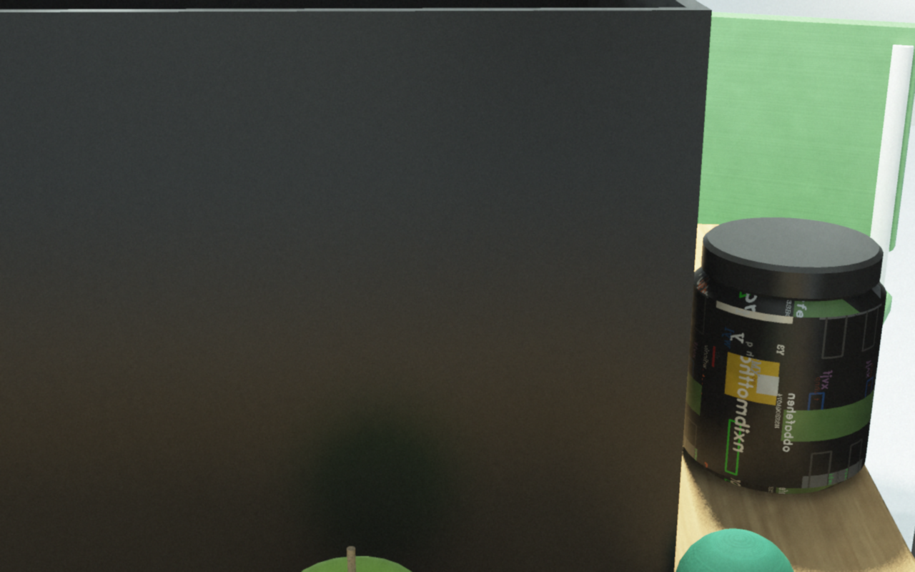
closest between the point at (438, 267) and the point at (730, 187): The point at (438, 267).
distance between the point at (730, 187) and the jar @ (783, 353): 1392 millimeters.
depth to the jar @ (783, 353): 496 millimeters.
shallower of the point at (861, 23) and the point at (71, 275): The point at (71, 275).
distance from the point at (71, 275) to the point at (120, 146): 47 millimeters.
